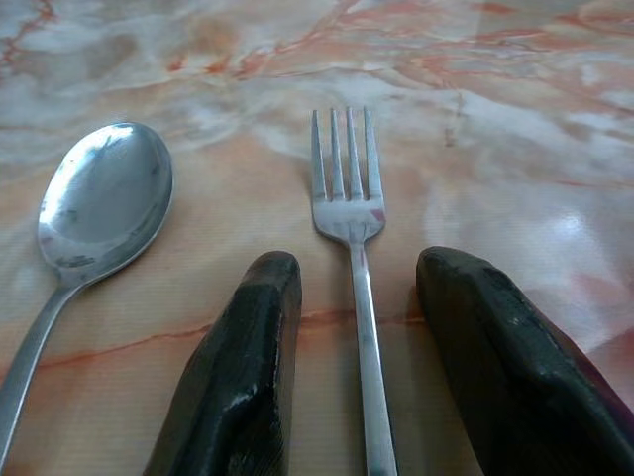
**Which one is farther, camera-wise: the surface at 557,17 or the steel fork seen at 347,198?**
The surface at 557,17

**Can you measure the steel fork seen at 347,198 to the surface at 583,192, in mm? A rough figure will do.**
~78 mm

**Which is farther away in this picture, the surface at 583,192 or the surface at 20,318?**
The surface at 583,192

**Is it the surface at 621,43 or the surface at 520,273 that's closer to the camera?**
The surface at 520,273

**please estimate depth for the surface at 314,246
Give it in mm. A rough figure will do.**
~118 mm

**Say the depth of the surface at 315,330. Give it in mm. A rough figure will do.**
~98 mm

